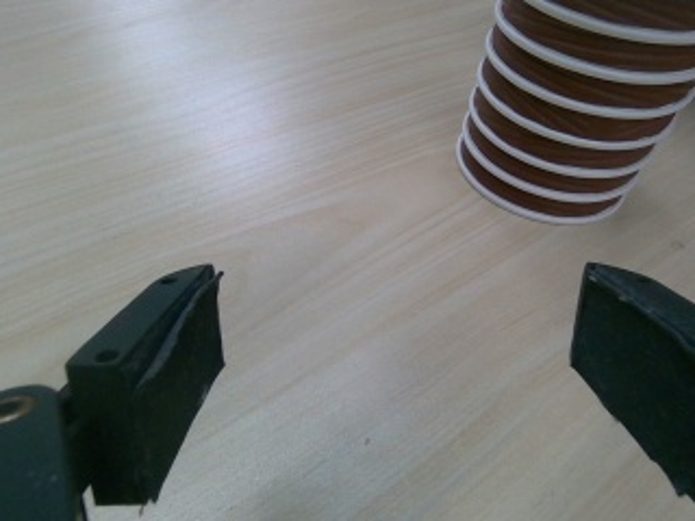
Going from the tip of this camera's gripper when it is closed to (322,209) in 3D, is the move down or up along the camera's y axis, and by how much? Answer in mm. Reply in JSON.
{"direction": "up", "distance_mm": 32}

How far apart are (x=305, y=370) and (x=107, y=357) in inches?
4.18

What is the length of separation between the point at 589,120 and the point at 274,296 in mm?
142

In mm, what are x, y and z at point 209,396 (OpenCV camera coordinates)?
(-47, 46, 161)

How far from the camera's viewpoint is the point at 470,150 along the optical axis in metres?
0.233

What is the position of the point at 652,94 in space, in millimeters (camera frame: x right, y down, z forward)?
(113, -62, 173)

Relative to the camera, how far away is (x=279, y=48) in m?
0.321

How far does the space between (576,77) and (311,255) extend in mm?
124

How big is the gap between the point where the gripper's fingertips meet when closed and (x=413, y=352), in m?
0.069

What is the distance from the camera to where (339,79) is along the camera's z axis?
0.300 meters

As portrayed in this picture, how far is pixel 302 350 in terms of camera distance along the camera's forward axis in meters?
0.174

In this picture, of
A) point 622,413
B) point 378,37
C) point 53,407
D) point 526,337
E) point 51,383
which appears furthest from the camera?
point 378,37

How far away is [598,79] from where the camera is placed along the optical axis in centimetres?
17.1

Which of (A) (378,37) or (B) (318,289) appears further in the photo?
(A) (378,37)

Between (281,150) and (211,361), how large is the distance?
6.84 inches

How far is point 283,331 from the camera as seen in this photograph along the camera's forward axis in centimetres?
17.9

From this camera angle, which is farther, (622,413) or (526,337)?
(526,337)

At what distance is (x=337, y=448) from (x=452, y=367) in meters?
0.051

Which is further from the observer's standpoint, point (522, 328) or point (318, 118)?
point (318, 118)

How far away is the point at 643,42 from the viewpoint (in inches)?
6.18

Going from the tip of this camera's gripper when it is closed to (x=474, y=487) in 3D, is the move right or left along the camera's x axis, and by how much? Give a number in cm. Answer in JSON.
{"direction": "right", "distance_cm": 2.9}

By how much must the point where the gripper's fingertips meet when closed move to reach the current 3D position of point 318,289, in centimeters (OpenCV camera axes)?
(-2.2, 0.4, 7.9)

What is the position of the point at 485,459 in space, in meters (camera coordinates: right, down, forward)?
(0.045, 0.064, 0.152)

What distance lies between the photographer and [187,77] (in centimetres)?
29.2

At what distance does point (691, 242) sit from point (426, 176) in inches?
5.09

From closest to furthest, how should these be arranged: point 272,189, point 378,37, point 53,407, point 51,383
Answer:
point 53,407
point 51,383
point 272,189
point 378,37

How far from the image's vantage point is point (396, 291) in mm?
194
